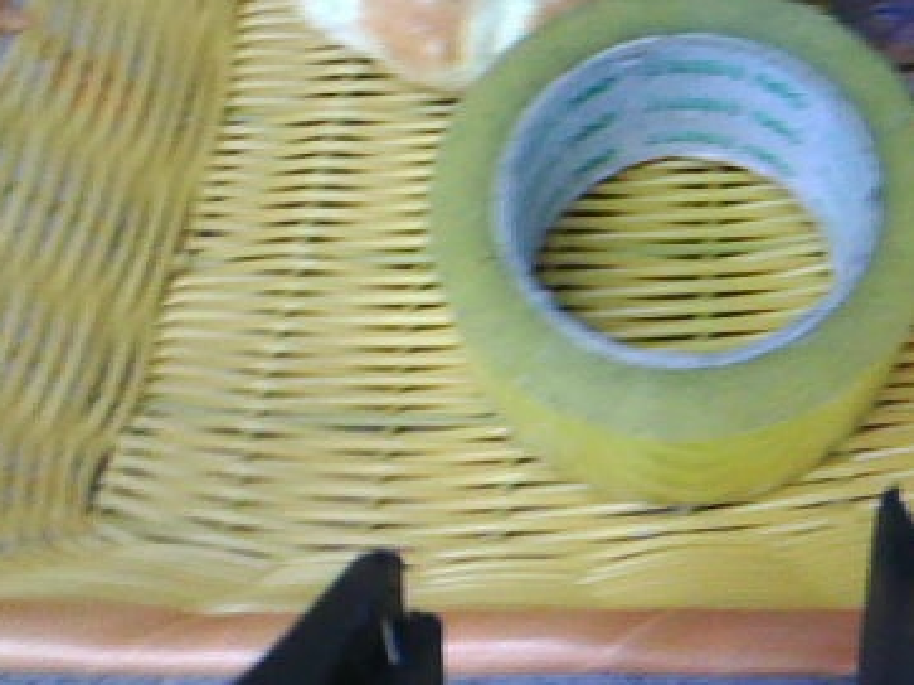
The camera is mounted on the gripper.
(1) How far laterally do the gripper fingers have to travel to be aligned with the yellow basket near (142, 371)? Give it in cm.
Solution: 11.9 left
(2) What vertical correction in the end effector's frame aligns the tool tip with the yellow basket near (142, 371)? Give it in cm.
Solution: 5.2 down
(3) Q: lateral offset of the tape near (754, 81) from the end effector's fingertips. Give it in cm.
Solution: 2.7 right
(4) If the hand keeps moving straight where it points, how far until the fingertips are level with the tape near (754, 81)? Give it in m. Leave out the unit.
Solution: 0.191
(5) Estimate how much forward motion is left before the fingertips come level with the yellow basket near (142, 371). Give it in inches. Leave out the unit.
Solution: 6.9
